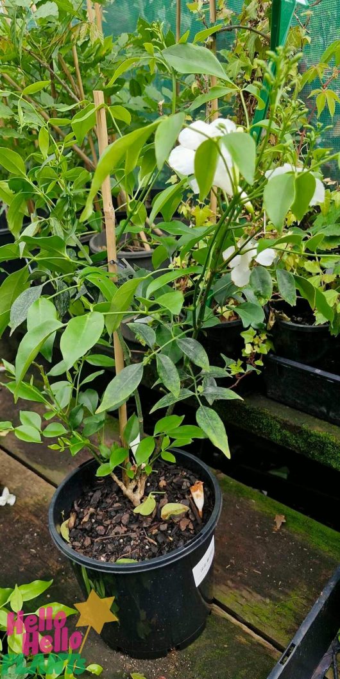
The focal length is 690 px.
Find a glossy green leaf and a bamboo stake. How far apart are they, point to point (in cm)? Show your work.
Glossy green leaf: pixel (33, 346), depth ≈ 54.1 cm
Bamboo stake: pixel (109, 239), depth ≈ 69.3 cm
Offset in the image plane ≈ 11.6 cm
Depth offset = 69.3 − 54.1 = 15.2 cm
Distance = √(offset in the image plane² + depth offset²) = √(11.6² + 15.2²) = 19.1 cm
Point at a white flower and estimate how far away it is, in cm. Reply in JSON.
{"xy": [192, 144], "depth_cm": 53.3}
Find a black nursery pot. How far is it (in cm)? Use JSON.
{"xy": [152, 583], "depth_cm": 74.1}
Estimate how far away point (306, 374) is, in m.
0.945
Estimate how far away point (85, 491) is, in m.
0.876
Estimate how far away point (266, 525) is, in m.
0.967
